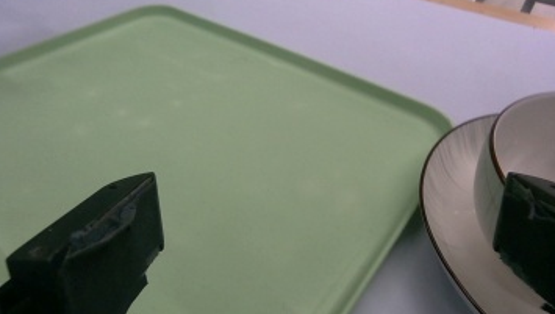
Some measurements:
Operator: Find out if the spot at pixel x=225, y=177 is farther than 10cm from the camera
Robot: yes
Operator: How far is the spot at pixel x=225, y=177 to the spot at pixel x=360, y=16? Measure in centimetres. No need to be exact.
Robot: 29cm
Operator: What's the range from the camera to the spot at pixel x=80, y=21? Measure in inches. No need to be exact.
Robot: 16in
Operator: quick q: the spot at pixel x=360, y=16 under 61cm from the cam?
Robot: yes
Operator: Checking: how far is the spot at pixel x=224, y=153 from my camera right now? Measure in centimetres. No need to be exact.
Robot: 24cm
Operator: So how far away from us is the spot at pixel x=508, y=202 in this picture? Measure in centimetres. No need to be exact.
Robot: 8cm
